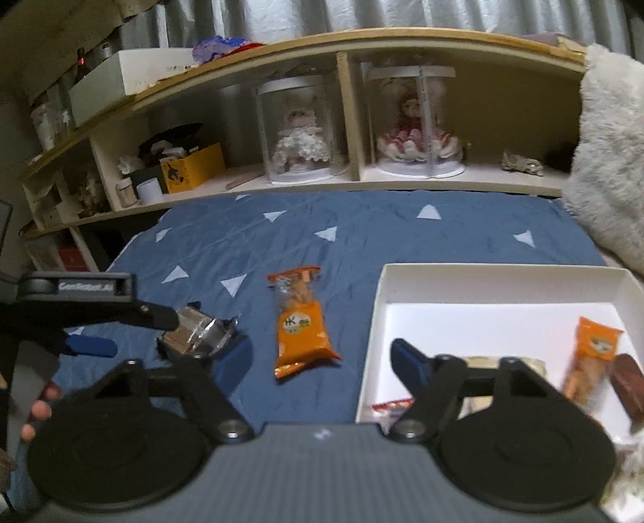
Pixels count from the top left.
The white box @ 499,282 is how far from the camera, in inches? around 10.9 in
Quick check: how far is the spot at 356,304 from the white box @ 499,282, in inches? around 6.3 in
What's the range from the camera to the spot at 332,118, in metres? around 0.541 m
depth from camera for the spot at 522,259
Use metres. around 0.327 m
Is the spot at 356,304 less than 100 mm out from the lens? no
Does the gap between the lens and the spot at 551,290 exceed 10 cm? yes
